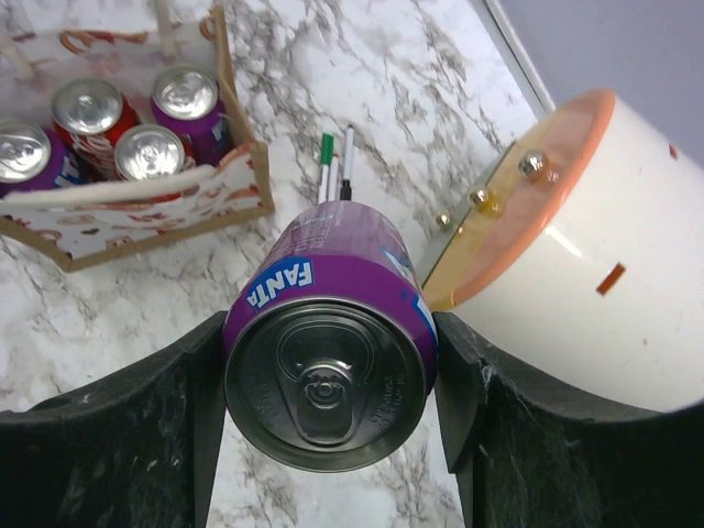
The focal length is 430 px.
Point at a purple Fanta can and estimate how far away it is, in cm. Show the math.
Location: (331, 340)
Endpoints: (223, 339), (435, 333)
Span in the image = √((435 - 223)² + (339 - 333)²) = 212 px
Physical span ≈ 5.9 cm
Depth = focal length × physical span / span in the image = 430 × 5.9 / 212 = 12.0 cm
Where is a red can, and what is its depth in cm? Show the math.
Location: (91, 114)
Endpoints: (74, 149), (123, 96)
Span in the image = √((123 - 74)² + (149 - 96)²) = 72 px
Physical span ≈ 6.0 cm
Depth = focal length × physical span / span in the image = 430 × 6.0 / 72 = 35.8 cm
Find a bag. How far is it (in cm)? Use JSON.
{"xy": [84, 226], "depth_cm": 34.2}
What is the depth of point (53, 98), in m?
0.347
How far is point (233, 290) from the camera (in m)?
0.459
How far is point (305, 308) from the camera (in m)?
0.107
